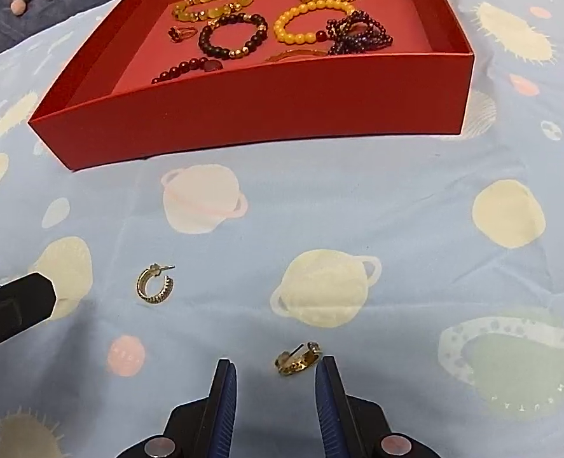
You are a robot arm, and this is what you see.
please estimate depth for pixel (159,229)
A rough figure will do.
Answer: ~8 in
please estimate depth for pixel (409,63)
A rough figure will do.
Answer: ~6 in
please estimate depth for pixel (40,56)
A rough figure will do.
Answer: ~16 in
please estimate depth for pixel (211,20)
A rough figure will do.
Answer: ~12 in
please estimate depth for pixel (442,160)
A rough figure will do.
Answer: ~7 in
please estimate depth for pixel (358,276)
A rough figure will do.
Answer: ~6 in
